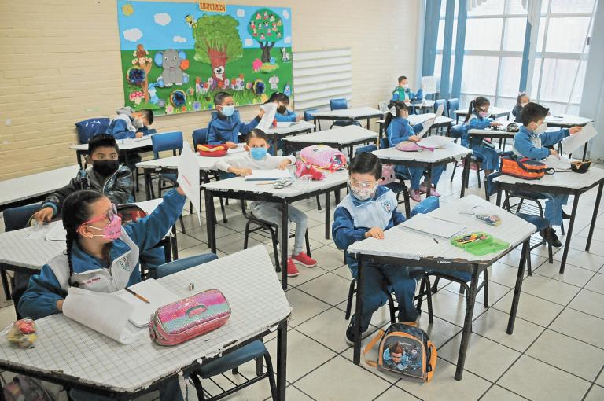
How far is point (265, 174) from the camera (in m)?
3.906
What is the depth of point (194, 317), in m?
1.764
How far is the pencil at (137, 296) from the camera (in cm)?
200.8
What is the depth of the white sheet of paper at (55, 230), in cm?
274.6
